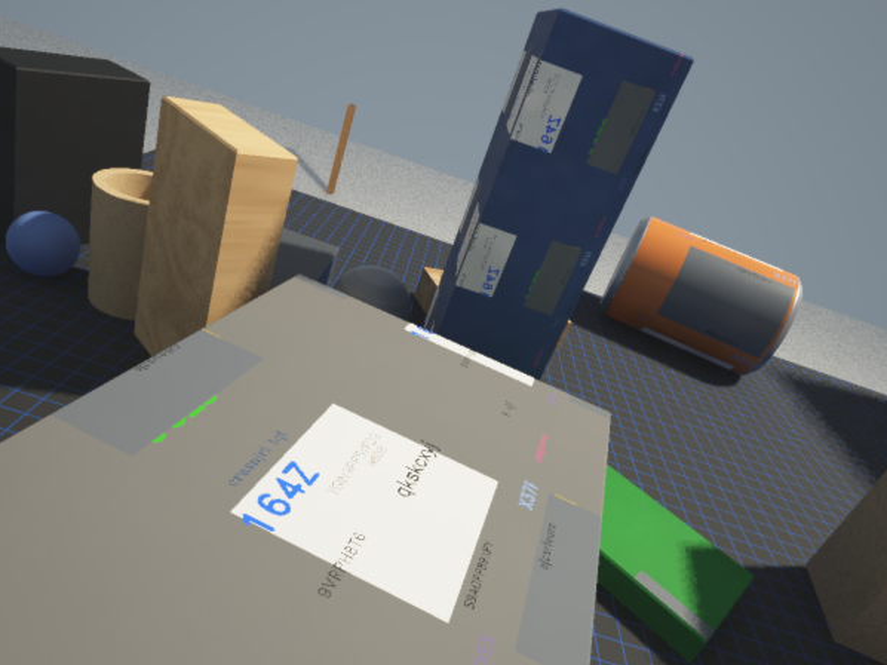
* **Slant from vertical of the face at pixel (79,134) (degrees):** 0
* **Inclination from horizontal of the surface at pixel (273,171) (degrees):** 90
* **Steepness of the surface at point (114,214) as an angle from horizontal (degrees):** 89
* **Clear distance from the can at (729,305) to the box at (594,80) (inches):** 4.7
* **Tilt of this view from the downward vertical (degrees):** 65
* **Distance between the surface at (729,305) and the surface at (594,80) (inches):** 9.8
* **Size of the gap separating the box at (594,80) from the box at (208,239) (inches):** 2.6
